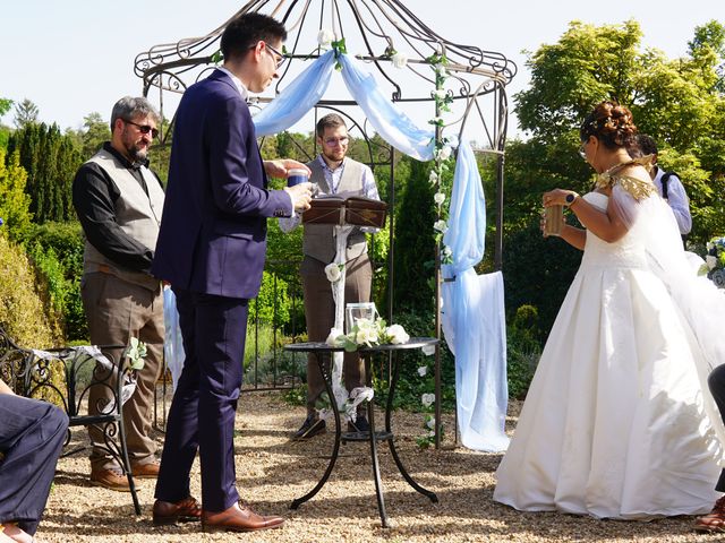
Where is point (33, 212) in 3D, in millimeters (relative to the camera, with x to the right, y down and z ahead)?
(-5776, -1044, 15359)

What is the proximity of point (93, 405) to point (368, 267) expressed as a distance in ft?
6.77

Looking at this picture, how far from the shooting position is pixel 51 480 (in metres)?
3.17

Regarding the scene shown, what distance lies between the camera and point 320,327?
5.76 metres

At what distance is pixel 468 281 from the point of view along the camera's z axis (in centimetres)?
555

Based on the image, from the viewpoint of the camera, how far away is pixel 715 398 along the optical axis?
11.9 ft

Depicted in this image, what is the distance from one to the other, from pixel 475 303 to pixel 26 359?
2730mm

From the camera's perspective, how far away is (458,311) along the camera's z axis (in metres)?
5.54

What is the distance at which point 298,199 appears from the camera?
146 inches

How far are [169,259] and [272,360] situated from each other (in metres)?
5.62

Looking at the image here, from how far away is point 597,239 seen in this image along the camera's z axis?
13.5ft

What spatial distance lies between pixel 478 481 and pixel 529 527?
0.96 meters

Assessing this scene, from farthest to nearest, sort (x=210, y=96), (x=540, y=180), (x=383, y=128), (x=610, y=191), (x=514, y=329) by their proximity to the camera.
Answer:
(x=540, y=180)
(x=514, y=329)
(x=383, y=128)
(x=610, y=191)
(x=210, y=96)

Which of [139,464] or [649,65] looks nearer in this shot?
[139,464]

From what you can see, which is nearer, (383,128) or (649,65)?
(383,128)

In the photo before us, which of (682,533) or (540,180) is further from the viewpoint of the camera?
(540,180)

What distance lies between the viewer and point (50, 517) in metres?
3.86

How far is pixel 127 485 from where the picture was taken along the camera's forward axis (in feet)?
14.6

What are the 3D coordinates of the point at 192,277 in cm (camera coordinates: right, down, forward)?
(-67, 2, 341)

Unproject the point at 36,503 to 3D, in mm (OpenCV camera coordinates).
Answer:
(-1141, 816, 3066)

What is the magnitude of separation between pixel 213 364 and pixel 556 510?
1694 millimetres

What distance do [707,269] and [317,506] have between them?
2334mm

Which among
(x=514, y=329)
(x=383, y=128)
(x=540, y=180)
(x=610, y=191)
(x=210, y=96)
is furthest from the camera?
(x=540, y=180)
